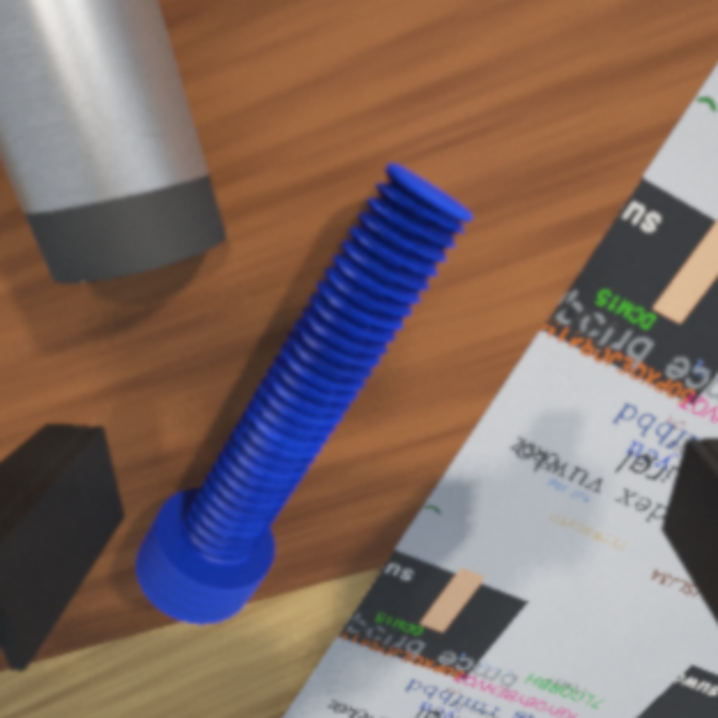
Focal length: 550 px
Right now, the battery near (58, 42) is 8.5 centimeters from the gripper tips.
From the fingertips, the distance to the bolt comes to 2.8 centimeters.
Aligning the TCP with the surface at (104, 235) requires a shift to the left.
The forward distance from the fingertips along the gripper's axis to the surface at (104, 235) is 1.2 centimeters.
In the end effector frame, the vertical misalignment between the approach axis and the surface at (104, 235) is 4.0 centimeters up.
